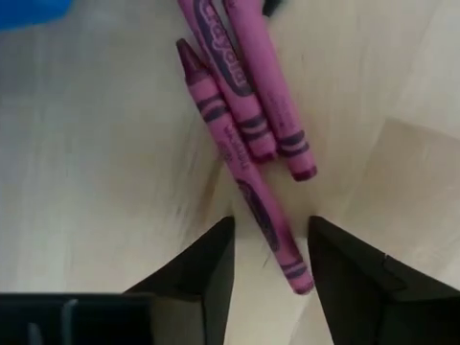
Report the depth value at the magenta paper-wrapped crayon at [205, 94].
(A) 2.5 centimeters
(B) 4.7 centimeters
(C) 1.3 centimeters
(D) 8.9 centimeters

D

Horizontally speaking, is the magenta paper-wrapped crayon at [205, 94] right of the tool tip?
(A) Yes
(B) No

B

In the gripper frame, where vertically is the magenta paper-wrapped crayon at [205, 94] compared with the gripper's line of pointing?
(A) 4.6 centimeters up
(B) 4.6 centimeters down

A

